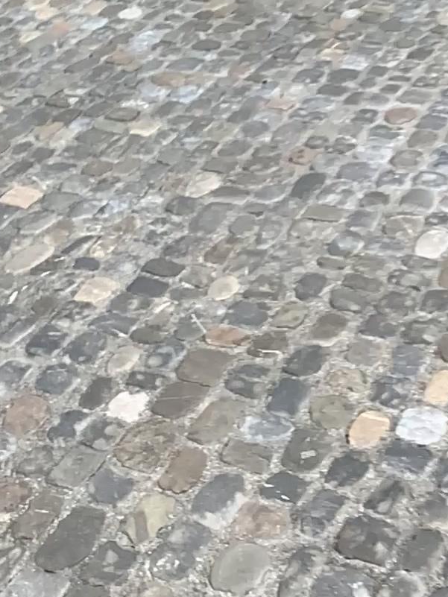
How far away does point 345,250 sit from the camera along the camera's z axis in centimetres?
283

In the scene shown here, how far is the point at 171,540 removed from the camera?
2.04 m

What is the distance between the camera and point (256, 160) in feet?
10.7

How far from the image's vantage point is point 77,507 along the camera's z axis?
6.93 ft

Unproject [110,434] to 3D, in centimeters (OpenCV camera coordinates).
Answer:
(-22, 26, 229)

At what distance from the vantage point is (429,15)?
4187mm

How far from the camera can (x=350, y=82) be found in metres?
3.72

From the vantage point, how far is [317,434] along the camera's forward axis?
7.44 feet

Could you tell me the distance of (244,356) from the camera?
2488 millimetres

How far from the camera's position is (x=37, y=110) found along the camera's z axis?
360 centimetres

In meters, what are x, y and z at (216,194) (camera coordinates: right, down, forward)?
(-0.02, -0.27, 3.11)
